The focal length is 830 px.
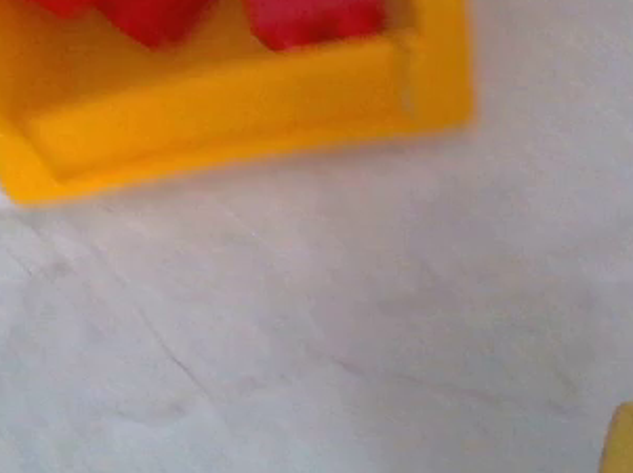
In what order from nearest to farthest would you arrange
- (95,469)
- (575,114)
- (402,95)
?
(402,95) → (575,114) → (95,469)

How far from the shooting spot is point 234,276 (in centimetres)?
23.5

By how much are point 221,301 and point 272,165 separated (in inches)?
1.62

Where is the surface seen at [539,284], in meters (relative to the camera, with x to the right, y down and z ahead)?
(0.056, 0.012, 0.223)

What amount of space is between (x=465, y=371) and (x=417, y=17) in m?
0.097

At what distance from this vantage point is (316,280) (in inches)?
9.11

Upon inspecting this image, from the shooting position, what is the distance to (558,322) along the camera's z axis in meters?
0.222

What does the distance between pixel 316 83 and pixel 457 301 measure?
73 millimetres

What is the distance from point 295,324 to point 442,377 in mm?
41

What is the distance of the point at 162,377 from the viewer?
239mm

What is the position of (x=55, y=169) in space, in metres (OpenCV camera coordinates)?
(-0.065, -0.017, 0.201)

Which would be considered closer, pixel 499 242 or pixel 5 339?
pixel 499 242

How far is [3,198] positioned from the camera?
8.14 inches

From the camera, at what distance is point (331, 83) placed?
188mm

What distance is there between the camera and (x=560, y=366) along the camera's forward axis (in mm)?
223

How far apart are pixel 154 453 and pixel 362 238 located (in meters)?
0.086

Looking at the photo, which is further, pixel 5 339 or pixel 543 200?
pixel 5 339

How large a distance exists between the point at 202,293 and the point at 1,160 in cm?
7.0

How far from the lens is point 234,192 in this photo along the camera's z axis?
23.4 centimetres

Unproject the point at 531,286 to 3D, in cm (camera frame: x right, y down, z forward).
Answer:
(5.4, 1.2, 22.3)

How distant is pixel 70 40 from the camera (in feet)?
0.757

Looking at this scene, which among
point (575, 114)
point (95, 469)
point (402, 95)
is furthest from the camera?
point (95, 469)
